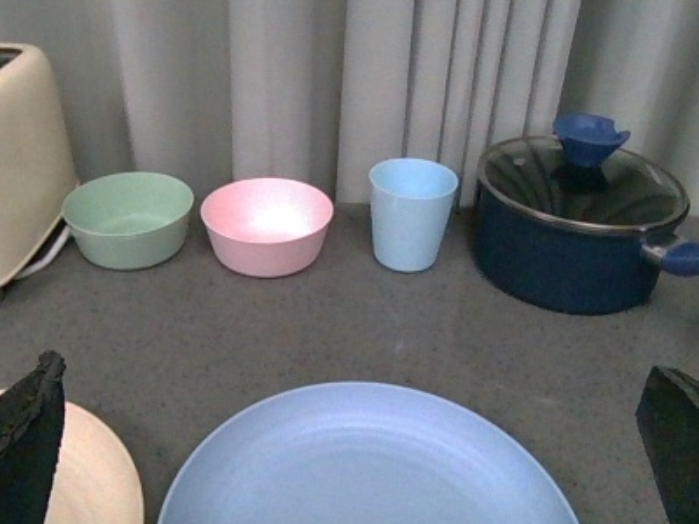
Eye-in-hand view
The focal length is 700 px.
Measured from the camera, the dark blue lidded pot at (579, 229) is 54 cm away.
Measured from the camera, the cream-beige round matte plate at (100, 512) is 38 cm away.
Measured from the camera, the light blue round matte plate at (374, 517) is 41 cm away.
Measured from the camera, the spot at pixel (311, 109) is 69 cm away.
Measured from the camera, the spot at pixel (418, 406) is 46 cm away.
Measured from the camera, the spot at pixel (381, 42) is 62 cm away.
